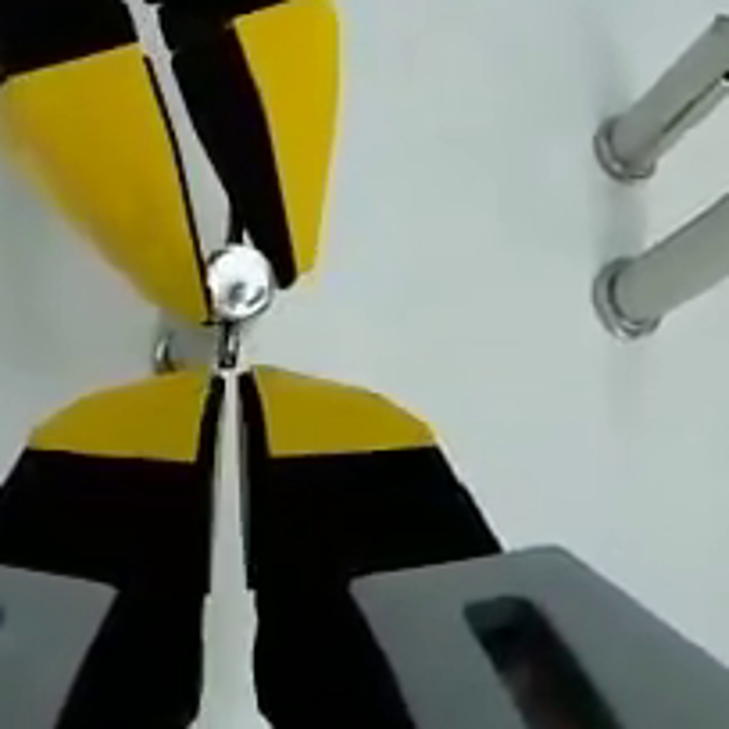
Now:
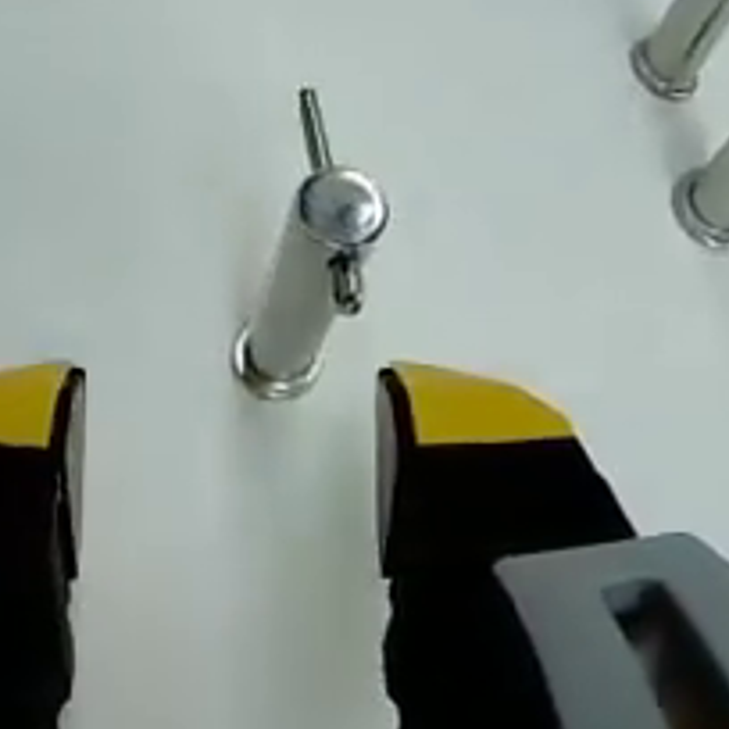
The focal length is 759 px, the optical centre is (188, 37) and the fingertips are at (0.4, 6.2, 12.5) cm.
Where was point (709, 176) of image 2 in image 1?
[635, 269]
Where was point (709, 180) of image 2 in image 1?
[634, 272]
